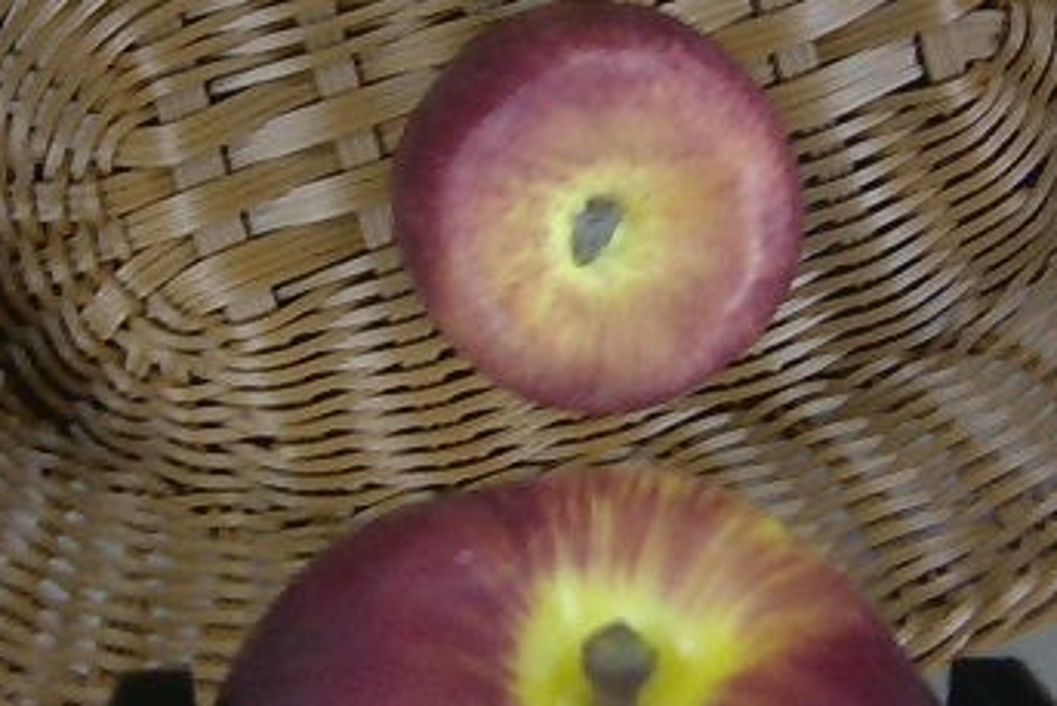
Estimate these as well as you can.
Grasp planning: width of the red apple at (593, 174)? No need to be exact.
73 mm
